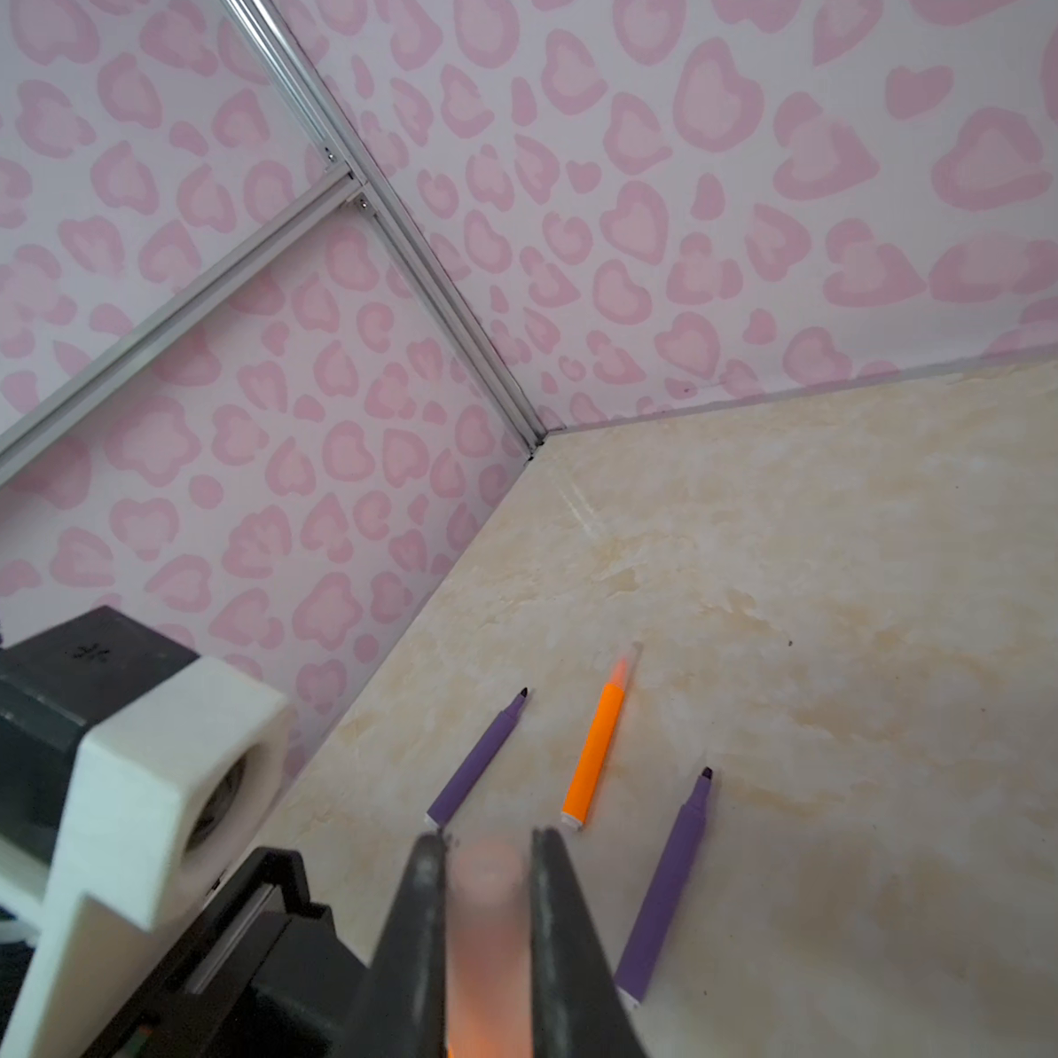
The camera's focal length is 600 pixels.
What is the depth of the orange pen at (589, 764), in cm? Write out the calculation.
Actual size ≈ 12.6 cm
Endpoints: (570, 826), (624, 653)
Size in pixels = √((624 − 570)² + (826 − 653)²) = 181 px
Distance from the camera = focal length × actual size ÷ size in pixels = 600 × 12.6 ÷ 181 = 41.8 cm
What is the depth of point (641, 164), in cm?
53.5
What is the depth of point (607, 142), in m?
0.54
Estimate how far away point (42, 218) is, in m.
0.57
